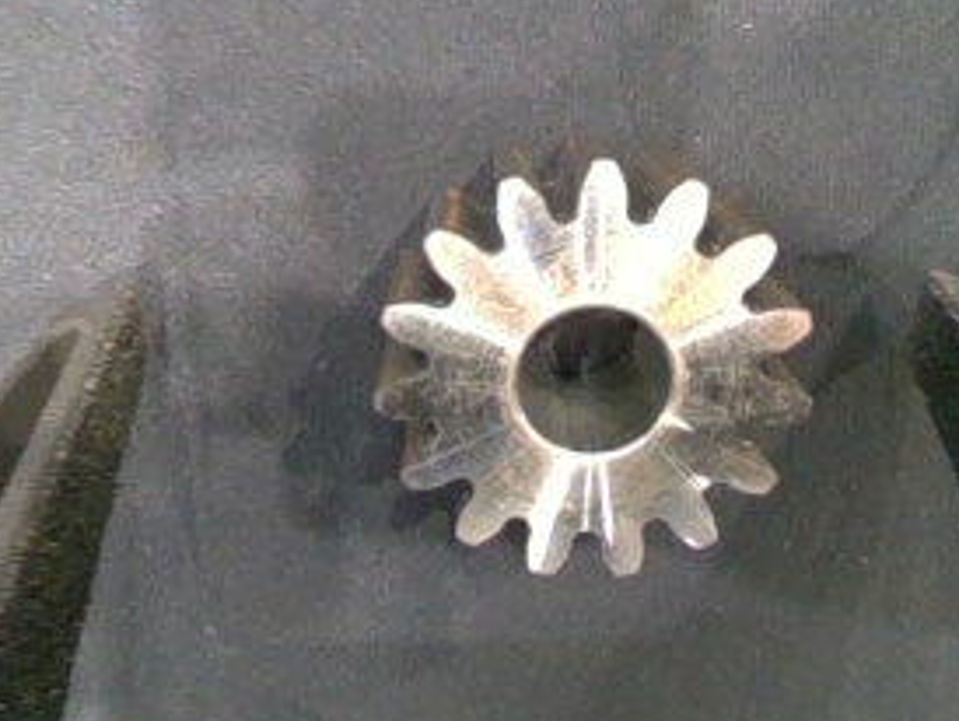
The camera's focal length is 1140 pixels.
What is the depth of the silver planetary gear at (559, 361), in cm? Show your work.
Physical span ≈ 3.9 cm
Opposite edges: (388, 354), (790, 372)
Span in the image = √((790 − 388)² + (372 − 354)²) = 402 px
Distance = focal length × physical span ÷ span in the image = 1140 × 3.9 ÷ 402 = 11.1 cm
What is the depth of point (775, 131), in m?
0.12
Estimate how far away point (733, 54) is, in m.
0.12
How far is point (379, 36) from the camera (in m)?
0.12
